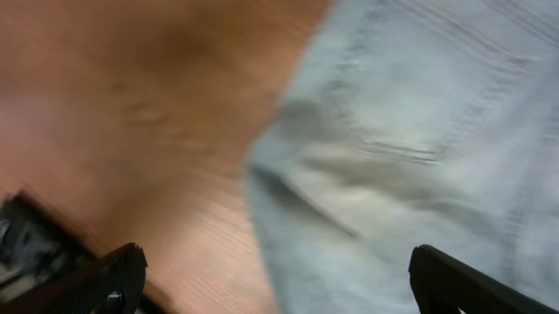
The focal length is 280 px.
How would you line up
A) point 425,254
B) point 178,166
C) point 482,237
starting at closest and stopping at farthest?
point 425,254 → point 482,237 → point 178,166

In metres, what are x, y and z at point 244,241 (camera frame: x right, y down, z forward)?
(-0.036, 0.094, 0.313)

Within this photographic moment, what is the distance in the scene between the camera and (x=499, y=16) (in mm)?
237

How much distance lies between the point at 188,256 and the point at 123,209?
9.8cm

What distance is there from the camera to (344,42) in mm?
265

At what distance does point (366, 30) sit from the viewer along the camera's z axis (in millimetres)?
260

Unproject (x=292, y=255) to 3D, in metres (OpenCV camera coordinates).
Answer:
(0.016, 0.107, 0.303)

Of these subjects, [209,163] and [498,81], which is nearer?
[498,81]

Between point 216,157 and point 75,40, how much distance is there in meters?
0.215

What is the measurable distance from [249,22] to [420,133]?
0.646ft

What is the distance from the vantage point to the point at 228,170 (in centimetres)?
30.6

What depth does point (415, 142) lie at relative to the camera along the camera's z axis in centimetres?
26.4

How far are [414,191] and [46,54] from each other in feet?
1.442

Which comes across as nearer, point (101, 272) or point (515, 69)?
point (101, 272)

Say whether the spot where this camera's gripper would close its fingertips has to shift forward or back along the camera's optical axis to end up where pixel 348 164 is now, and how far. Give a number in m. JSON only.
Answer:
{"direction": "forward", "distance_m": 0.184}

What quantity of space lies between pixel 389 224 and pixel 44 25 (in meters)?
0.447

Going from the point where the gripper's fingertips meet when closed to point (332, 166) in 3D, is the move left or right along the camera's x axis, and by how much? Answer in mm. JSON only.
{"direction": "right", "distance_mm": 55}

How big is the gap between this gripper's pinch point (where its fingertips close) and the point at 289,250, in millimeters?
220

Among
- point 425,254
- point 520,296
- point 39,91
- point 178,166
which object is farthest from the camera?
point 39,91

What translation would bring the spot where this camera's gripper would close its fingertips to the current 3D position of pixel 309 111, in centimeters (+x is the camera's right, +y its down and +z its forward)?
(3.2, -7.9, 18.5)

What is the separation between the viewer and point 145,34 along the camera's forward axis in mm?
305

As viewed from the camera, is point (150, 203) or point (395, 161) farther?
point (150, 203)

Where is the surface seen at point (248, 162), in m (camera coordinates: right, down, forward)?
(-0.030, 0.007, 0.300)

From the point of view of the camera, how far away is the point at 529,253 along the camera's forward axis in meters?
0.256

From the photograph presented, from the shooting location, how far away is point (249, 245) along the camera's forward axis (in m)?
0.313

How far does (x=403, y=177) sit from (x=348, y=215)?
0.209 feet

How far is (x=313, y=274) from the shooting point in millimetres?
301
